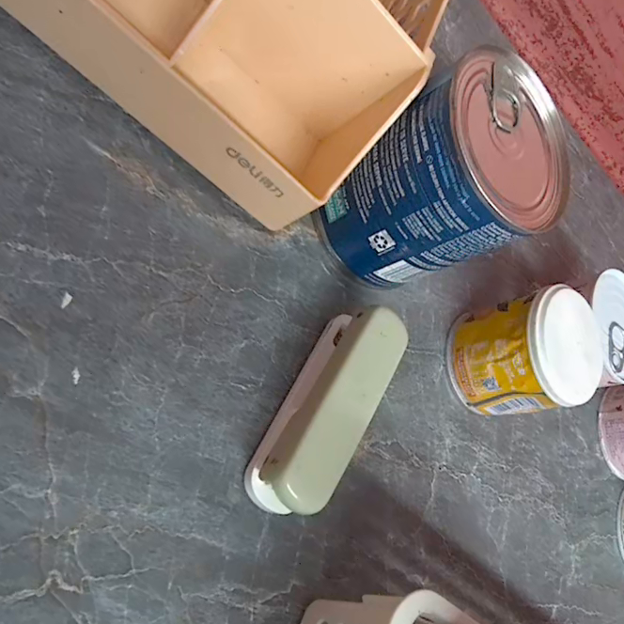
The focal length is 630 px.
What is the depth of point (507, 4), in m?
0.528
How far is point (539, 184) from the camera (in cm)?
31.0
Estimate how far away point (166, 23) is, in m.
0.268
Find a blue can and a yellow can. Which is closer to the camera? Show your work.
Blue can: pixel (459, 179), depth: about 27.5 cm
Yellow can: pixel (528, 352), depth: about 35.4 cm
Compare the depths: 27.5 < 35.4
Answer: blue can
